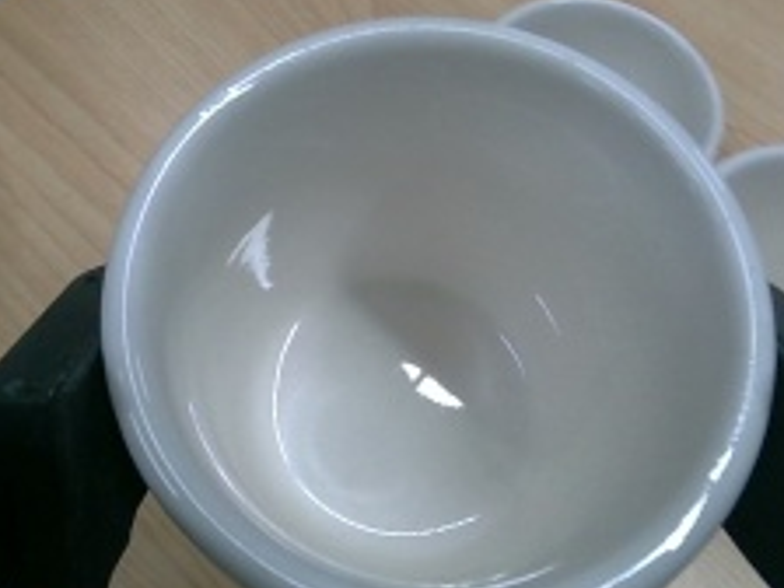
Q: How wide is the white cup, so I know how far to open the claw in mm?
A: 61 millimeters
